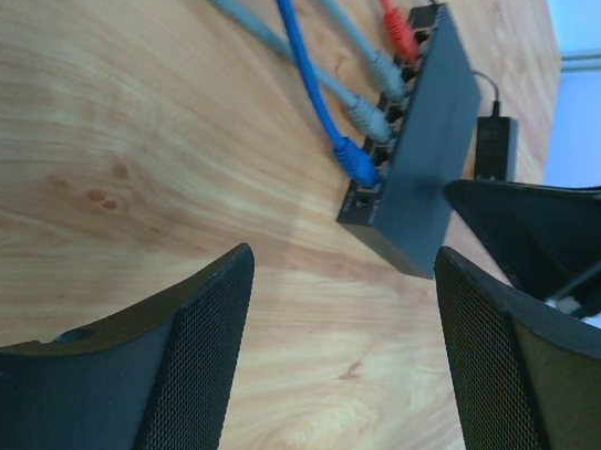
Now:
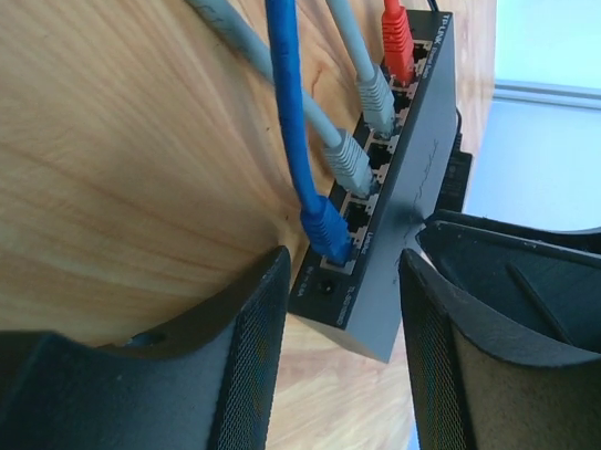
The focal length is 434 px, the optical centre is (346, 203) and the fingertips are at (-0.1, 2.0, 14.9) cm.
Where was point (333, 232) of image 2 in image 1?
[356, 161]
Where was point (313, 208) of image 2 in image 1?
[338, 144]
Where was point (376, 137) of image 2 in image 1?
[393, 102]
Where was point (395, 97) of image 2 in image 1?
[403, 71]
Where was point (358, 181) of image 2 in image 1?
[375, 130]
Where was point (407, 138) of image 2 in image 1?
[415, 101]
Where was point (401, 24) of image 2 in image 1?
[396, 19]
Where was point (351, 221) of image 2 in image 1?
[378, 160]
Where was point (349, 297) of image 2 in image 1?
[376, 206]
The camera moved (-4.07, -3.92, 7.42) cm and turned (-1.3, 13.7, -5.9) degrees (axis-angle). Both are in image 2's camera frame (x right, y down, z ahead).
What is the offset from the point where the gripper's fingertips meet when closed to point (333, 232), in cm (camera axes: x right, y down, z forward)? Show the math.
In image 1: (356, 161)
Lens distortion: small
With the camera's turn undone = (356, 161) rotated by (1.3, -13.7, 5.9) degrees = (256, 146)
Shift in y = 146 - 232 = -86 px
Pixels from centre = 146 - 203 = -57 px
Depth = (focal length · move down - pixels from centre · move ahead) / shift = (434 · (-3.92) - (-57) · 7.42) / (-86) = (-1701.28 - (-422.94)) / (-86) = -1278.34 / (-86) = 14.9 cm
Right of the camera = (x - centre x) · depth / focal length = (333 - 346) · 14.9 / 434 = -0.4 cm
Down from the camera = (y - centre y) · depth / focal length = (232 - 203) · 14.9 / 434 = 1.0 cm
From the fingertips = (right, down, depth) - fingertips = (-0.4, 1.0, 14.9) - (-0.1, 2.0, 14.9) = (-0.3, -1.0, 0.0) cm
Between the fingers? maybe
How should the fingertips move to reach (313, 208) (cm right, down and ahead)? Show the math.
In image 1: (338, 144)
Lens distortion: small
With the camera's turn undone = (338, 144) rotated by (1.3, -13.7, 5.9) degrees = (239, 126)
Shift in y = 126 - 208 = -82 px
Pixels from centre = 126 - 203 = -77 px
Depth = (focal length · move down - pixels from centre · move ahead) / shift = (434 · (-3.92) - (-77) · 7.42) / (-82) = (-1701.28 - (-571.34)) / (-82) = -1129.94 / (-82) = 13.8 cm
Right of the camera = (x - centre x) · depth / focal length = (313 - 346) · 13.8 / 434 = -1.0 cm
Down from the camera = (y - centre y) · depth / focal length = (208 - 203) · 13.8 / 434 = 0.2 cm
From the fingertips = (right, down, depth) - fingertips = (-1.0, 0.2, 13.8) - (-0.1, 2.0, 14.9) = (-0.9, -1.8, -1.1) cm
Between the fingers? no
